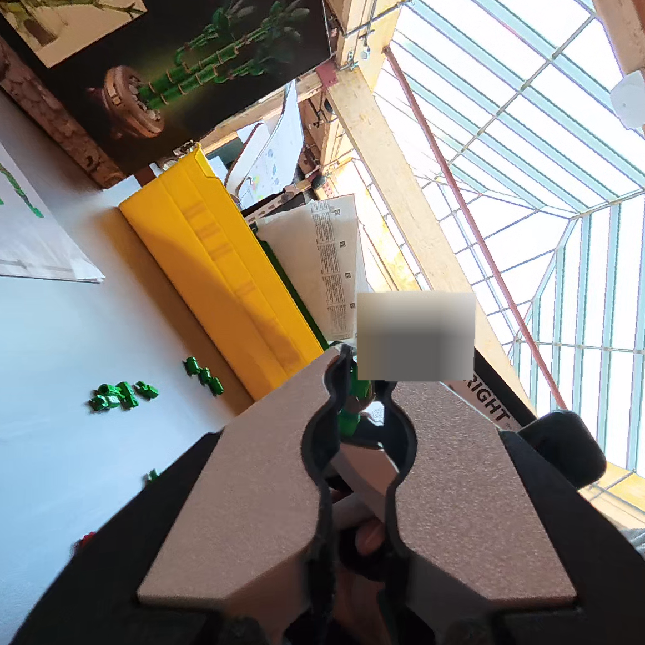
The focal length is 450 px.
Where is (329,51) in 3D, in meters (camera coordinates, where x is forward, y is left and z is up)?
(0.491, -0.012, 0.260)

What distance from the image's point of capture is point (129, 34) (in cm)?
39.0

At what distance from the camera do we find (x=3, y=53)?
36.1 cm

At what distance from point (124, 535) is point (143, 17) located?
0.415 m

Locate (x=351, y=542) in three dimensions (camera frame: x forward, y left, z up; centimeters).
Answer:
(19.5, -1.4, -10.4)

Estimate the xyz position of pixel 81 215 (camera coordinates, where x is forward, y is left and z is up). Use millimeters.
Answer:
(365, 173, 72)

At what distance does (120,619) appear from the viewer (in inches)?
2.34

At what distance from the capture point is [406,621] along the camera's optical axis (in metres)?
0.167

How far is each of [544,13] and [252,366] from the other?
6206mm

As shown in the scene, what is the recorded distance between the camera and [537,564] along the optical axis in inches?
2.38

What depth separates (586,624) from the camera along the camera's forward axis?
5.2cm

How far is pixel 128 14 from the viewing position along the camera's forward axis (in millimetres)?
381

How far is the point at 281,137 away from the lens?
1519 millimetres

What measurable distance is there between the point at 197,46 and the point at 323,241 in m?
0.475

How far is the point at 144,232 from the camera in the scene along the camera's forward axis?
0.498 m
